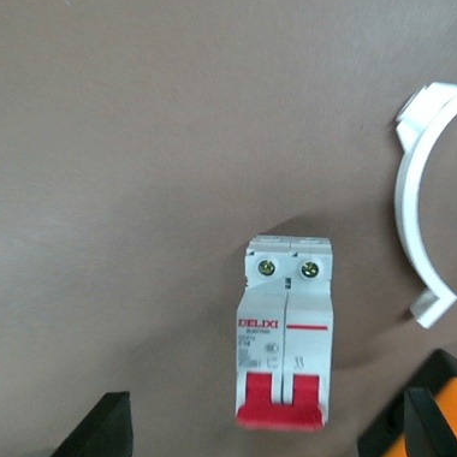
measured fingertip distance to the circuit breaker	25mm.
